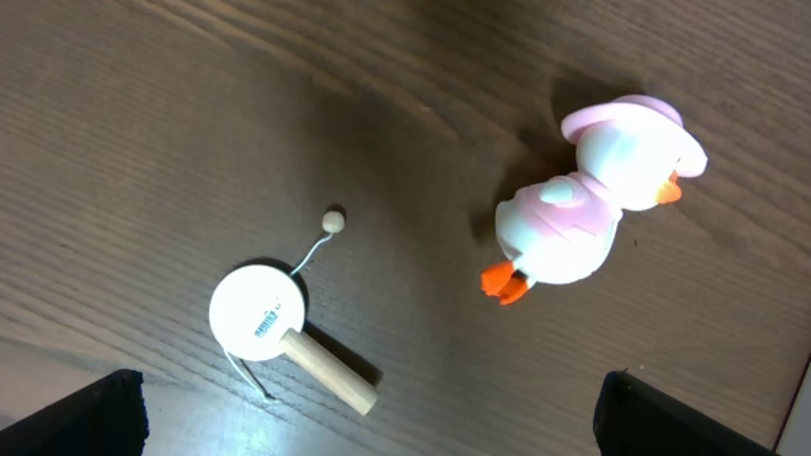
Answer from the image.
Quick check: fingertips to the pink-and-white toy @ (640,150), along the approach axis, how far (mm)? Something like 141 mm.
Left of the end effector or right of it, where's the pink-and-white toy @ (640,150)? Hmm, right.
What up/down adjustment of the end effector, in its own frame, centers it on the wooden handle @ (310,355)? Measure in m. It's 0.095 m down in the gripper's frame.
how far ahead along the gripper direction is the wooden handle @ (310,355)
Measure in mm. Estimated 122 mm.
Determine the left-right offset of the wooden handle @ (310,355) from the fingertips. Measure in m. 0.027 m to the left, approximately.
